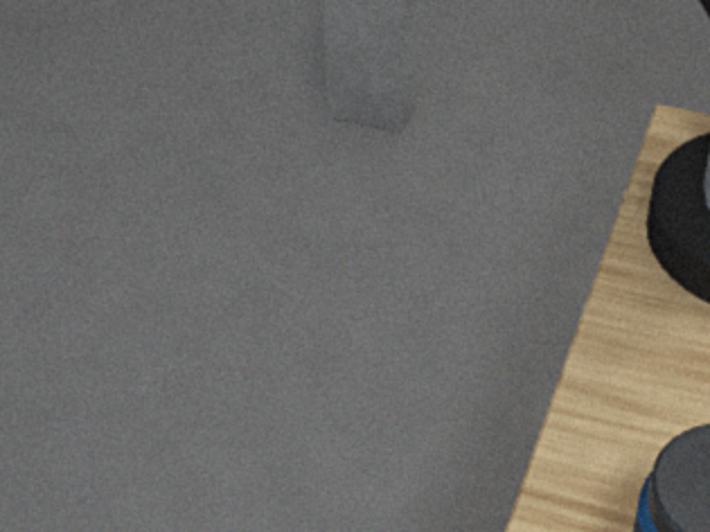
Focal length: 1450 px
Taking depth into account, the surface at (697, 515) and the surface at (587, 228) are 1.27 m apart.
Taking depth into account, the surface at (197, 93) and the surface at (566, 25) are 0.55 m apart.
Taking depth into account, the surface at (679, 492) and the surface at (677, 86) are 1.53 m apart.
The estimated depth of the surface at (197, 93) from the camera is 2.04 m.
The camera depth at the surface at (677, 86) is 2.03 m.
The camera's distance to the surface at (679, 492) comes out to 0.58 m.
